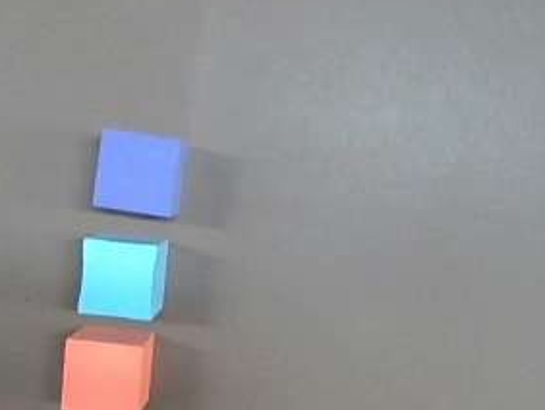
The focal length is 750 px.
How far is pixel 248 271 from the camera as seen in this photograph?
642 mm

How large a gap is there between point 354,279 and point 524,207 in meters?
0.157

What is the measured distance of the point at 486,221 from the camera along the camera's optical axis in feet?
2.095

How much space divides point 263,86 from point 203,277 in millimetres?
169

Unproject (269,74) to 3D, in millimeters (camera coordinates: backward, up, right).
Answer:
(-638, 107, -2)

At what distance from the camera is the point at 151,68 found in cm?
63.9

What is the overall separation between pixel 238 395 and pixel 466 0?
1.260ft

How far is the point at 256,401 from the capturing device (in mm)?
645

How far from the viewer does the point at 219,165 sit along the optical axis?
640 millimetres

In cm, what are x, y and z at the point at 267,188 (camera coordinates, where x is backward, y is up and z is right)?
(-64.0, 1.3, -0.4)

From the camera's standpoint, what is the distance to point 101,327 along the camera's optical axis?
2.087 ft

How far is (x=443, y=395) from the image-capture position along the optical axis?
25.31 inches

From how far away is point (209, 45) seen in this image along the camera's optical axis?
638 millimetres

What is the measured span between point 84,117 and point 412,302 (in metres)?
0.320

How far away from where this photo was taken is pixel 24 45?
64.0cm

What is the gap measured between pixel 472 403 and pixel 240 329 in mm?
214

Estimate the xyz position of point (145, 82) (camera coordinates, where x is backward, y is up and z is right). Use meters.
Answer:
(-0.639, 0.101, -0.105)

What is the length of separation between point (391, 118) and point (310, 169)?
0.080 m
